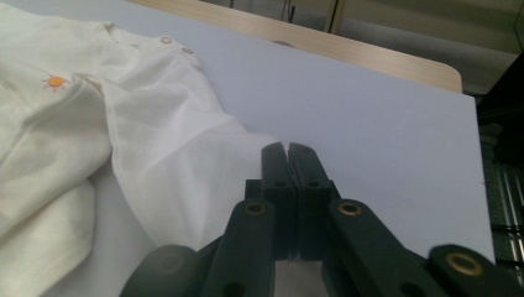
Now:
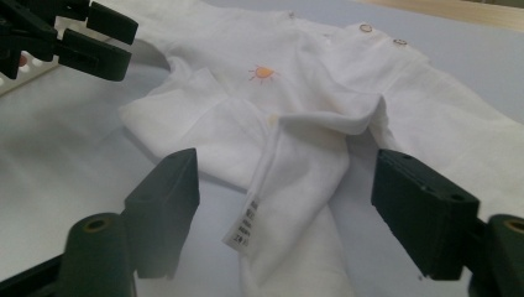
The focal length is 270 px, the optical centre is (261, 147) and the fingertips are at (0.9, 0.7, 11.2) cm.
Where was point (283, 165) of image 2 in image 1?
[20, 159]
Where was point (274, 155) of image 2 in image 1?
[10, 152]
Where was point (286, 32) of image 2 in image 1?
[98, 42]
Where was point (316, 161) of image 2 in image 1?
[65, 154]
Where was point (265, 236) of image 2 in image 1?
out of view
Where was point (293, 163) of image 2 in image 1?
[33, 157]
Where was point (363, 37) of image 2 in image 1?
[162, 48]
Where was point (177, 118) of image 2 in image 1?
out of view
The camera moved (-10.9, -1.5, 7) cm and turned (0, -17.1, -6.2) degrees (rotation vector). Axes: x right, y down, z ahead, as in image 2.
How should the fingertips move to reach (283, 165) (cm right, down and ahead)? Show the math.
Match in image 1: (20, 159)
Lens distortion: small
Without the rotation = (20, 159) rotated by (0, 17.1, 6.2) degrees = (137, 139)
Parallax in x = 137 - 283 = -146 px
Pixels from centre = 137 - 261 = -124 px
Depth = (focal length * move right - pixels from centre * move ahead) / parallax = (270 * (-10.9) - (-124) * 7) / (-146) = (-2943 - (-868)) / (-146) = -2075 / (-146) = 14.2 cm
Right of the camera = (x - centre x) * depth / focal length = (283 - 261) * 14.2 / 270 = 1.2 cm
Down from the camera = (y - centre y) * depth / focal length = (165 - 147) * 14.2 / 270 = 0.9 cm
Offset = (right, down, depth) - fingertips = (1.2, 0.9, 14.2) - (0.9, 0.7, 11.2) = (0.3, 0.2, 3.0) cm
If I closed now, would that point be between the fingertips? no
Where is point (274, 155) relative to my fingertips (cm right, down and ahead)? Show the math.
Match in image 1: (10, 152)
Lens distortion: small
Without the rotation = (10, 152) rotated by (0, 17.1, 6.2) degrees = (131, 133)
Parallax in x = 131 - 274 = -143 px
Pixels from centre = 131 - 261 = -130 px
Depth = (focal length * move right - pixels from centre * move ahead) / parallax = (270 * (-10.9) - (-130) * 7) / (-143) = (-2943 - (-910)) / (-143) = -2033 / (-143) = 14.2 cm
Right of the camera = (x - centre x) * depth / focal length = (274 - 261) * 14.2 / 270 = 0.7 cm
Down from the camera = (y - centre y) * depth / focal length = (155 - 147) * 14.2 / 270 = 0.4 cm
Offset = (right, down, depth) - fingertips = (0.7, 0.4, 14.2) - (0.9, 0.7, 11.2) = (-0.2, -0.3, 3.0) cm
If I closed now, would that point be between the fingertips? no
